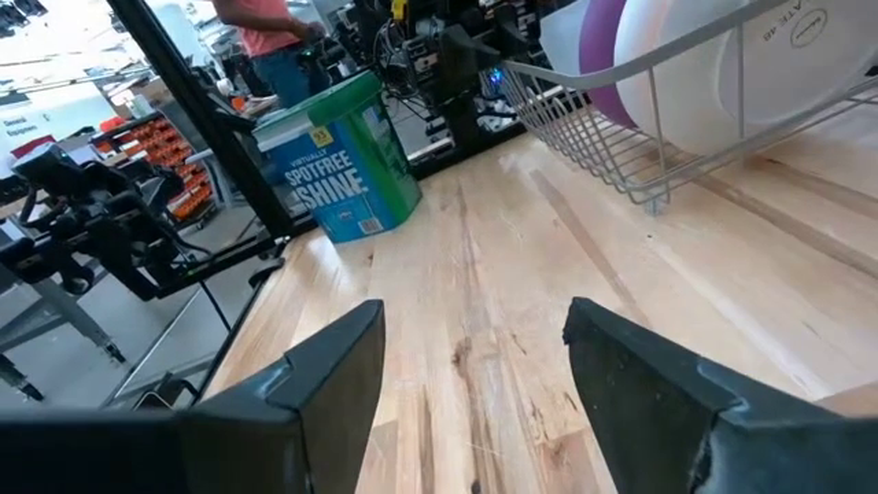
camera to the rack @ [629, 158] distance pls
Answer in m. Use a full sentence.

The distance between the lens and the rack @ [629, 158] is 0.483 metres.

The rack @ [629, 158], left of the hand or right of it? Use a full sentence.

To center on the rack @ [629, 158], the arm must translate right.

